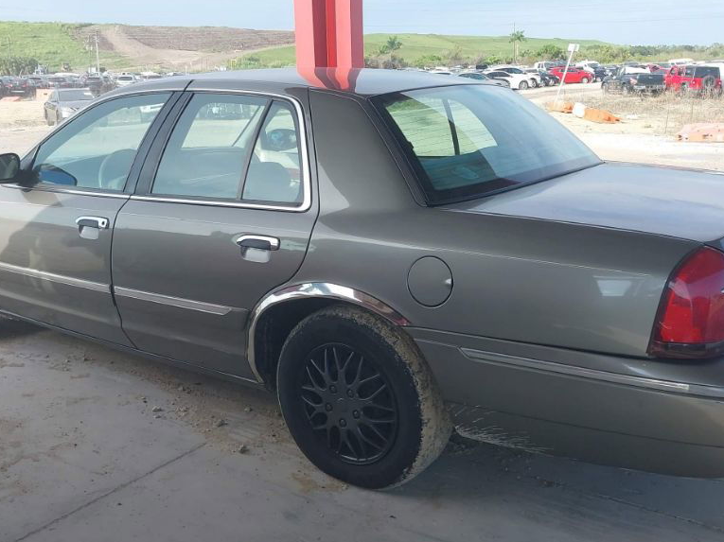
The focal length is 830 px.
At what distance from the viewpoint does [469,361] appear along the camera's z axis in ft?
9.15

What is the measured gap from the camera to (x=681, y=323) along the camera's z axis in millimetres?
2437

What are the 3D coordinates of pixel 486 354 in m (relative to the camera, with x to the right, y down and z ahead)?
(0.41, 0.27, 2.74)

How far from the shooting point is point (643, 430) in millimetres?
2526

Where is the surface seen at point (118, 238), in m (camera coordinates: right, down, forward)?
(-1.10, -0.15, 3.76)

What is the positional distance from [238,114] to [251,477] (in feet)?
5.02

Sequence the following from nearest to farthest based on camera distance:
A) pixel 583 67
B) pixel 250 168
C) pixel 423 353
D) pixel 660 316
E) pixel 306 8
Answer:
1. pixel 660 316
2. pixel 423 353
3. pixel 250 168
4. pixel 306 8
5. pixel 583 67

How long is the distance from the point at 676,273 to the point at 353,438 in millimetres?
1369

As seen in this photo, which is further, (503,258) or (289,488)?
(289,488)

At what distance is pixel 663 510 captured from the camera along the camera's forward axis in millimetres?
3103

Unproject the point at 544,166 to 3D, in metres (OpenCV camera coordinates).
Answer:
(0.77, -0.44, 3.50)

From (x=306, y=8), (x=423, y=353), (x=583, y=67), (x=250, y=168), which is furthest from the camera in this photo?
(x=583, y=67)

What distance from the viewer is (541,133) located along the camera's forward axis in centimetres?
379

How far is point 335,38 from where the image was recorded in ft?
28.6

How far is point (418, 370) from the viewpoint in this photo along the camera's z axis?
2.93 meters

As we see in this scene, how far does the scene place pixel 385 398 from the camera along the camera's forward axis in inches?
120

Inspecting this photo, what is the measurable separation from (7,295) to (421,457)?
8.60 ft

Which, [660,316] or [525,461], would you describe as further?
[525,461]

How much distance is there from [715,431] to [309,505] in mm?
1484

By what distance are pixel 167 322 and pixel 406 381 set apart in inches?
50.1

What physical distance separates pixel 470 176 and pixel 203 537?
5.42 feet

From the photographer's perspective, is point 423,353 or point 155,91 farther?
point 155,91

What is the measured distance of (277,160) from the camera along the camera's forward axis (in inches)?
134
